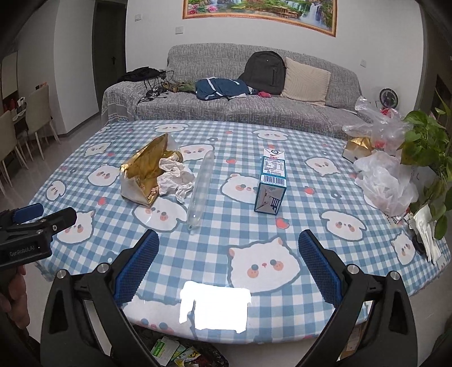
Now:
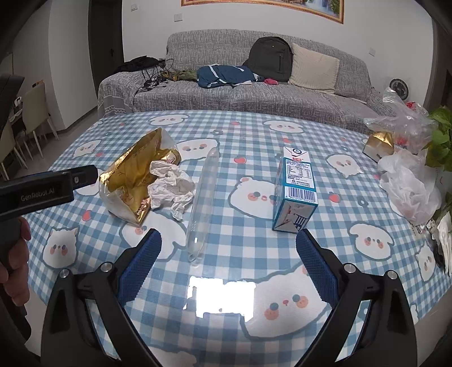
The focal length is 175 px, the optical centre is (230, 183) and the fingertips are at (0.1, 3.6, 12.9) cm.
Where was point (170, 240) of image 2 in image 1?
[174, 217]
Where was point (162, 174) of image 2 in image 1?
[168, 169]
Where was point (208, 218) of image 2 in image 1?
[204, 202]
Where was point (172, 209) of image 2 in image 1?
[176, 194]
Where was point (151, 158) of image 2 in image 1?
[160, 157]
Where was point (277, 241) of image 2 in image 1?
[258, 219]
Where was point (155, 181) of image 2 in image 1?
[163, 174]
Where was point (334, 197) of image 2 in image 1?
[309, 190]
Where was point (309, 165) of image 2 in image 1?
[283, 162]
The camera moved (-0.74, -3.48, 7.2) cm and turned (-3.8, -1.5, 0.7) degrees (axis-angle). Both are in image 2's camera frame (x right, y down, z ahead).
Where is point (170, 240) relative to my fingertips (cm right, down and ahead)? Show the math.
Same point in image 1: (174, 217)
Lens distortion: too large to triangulate
Depth ≈ 20.7 cm
Right of the camera ≈ -7.7 cm
Down from the camera ≈ 7.2 cm
Offset = (right, down, depth) − fingertips = (-7.7, 7.2, 20.7) − (0.1, 3.6, 12.9) = (-7.8, 3.6, 7.8) cm
Is that point where the fingertips would close? no
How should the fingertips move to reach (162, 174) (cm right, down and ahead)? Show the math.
Same point in image 1: (168, 169)
Lens distortion: small
With the camera's turn undone = (168, 169) rotated by (3.8, 1.5, -0.7) degrees = (172, 158)
Disparity in y = 158 − 174 = -16 px
Pixels from centre = 158 − 183 = -25 px
Depth = (focal length × move down − pixels from centre × move ahead) / disparity = (175 × (-3.48) − (-25) × 7.2) / (-16) = (-609 − (-180)) / (-16) = -429 / (-16) = 26.8 cm
Right of the camera ≈ -11.0 cm
Down from the camera ≈ -1.5 cm
Offset = (right, down, depth) − fingertips = (-11.0, -1.5, 26.8) − (0.1, 3.6, 12.9) = (-11.1, -5.1, 13.9) cm
Is that point where the fingertips would close? no
